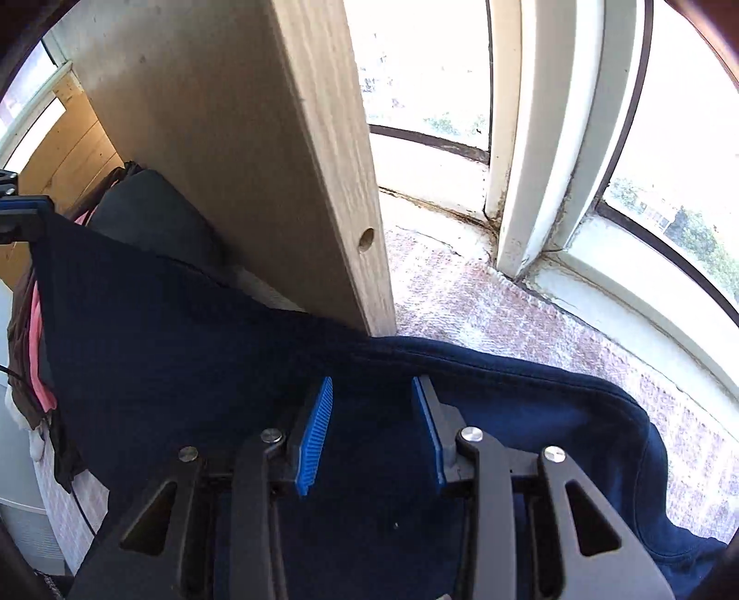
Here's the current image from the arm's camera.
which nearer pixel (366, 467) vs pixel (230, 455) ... pixel (230, 455)
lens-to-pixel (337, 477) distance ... 11 cm
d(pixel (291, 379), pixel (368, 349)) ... 4 cm
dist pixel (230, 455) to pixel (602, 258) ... 20 cm
